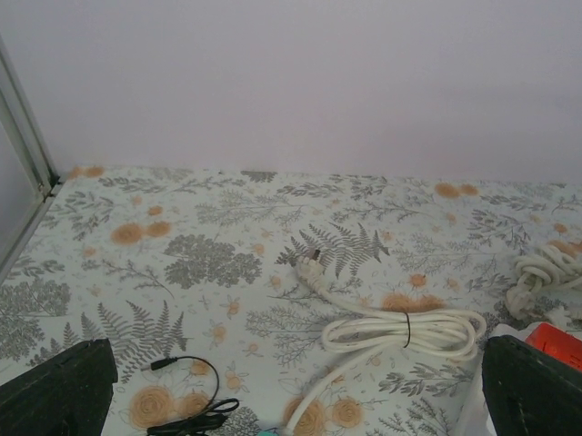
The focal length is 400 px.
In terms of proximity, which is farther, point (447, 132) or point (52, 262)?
point (447, 132)

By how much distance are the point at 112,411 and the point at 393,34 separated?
1.741ft

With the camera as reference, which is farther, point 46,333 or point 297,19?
point 297,19

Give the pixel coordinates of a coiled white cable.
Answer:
(406, 329)

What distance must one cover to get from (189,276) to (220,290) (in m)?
0.044

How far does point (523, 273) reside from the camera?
51.0 cm

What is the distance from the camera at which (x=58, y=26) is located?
0.485 m

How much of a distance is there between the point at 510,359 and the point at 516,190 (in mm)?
674

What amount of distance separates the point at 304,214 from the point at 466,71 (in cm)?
30.0

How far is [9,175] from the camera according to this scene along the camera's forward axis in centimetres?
55.2

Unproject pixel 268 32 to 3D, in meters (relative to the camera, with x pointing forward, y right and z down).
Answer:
(0.499, -0.028, -0.237)

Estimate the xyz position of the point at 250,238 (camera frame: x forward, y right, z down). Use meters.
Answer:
(0.537, -0.055, 0.028)

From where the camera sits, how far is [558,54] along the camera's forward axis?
1.726ft

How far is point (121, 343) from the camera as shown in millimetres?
412

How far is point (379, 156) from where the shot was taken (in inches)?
25.05

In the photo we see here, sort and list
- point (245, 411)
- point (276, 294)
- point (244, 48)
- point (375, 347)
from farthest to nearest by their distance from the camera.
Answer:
point (244, 48) → point (276, 294) → point (375, 347) → point (245, 411)

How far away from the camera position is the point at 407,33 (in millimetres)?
503

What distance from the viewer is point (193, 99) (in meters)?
0.559
